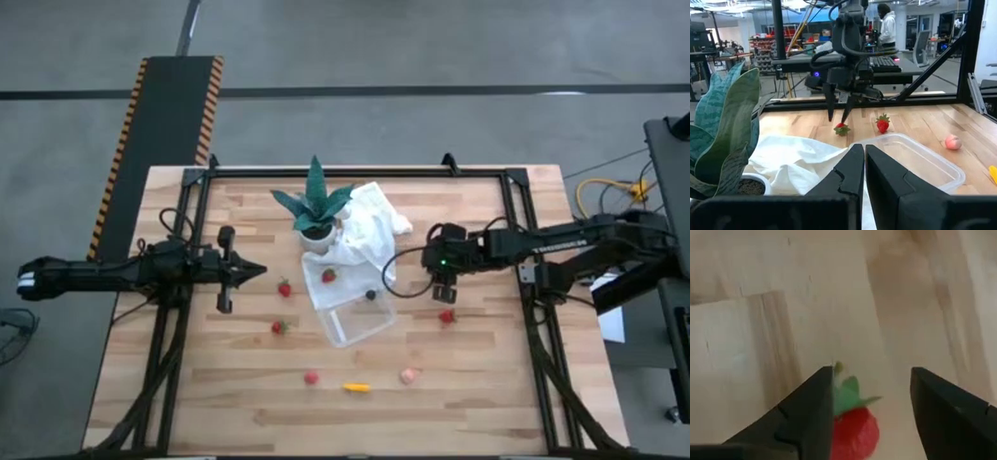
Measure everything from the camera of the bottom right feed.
Question: what is distance between the spot at (866, 297) and the red strawberry seen at (853, 436)
Answer: 69 mm

Question: How far off is the red strawberry seen at (853, 436) from whoever took this picture?
Answer: 145 mm

Question: Is distance camera to the spot at (835, 379) smaller than 80 mm? Answer yes or no.
Answer: no

Question: From this vantage point, how far off is the spot at (861, 423)?
Answer: 149 mm

